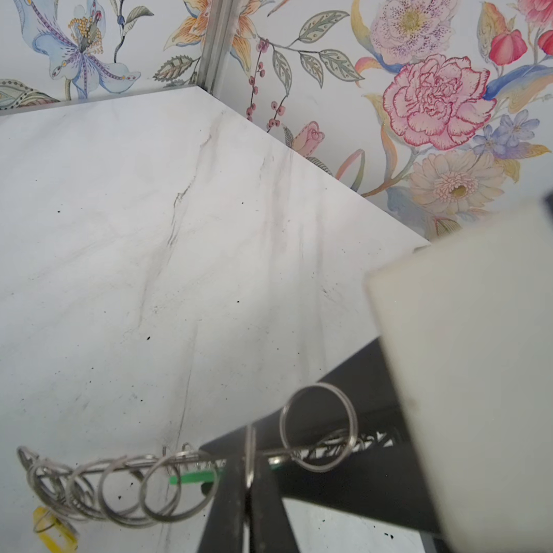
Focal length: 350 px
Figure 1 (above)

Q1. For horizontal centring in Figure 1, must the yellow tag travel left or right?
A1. right

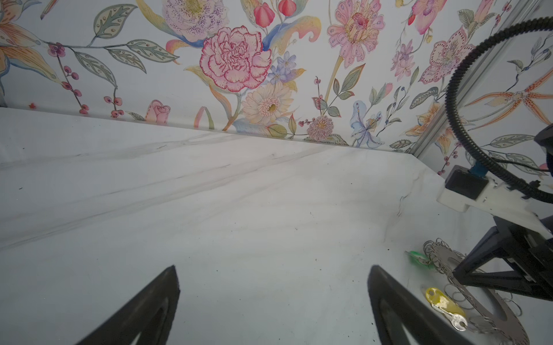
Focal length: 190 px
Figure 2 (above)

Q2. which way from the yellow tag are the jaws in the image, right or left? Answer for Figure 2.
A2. left

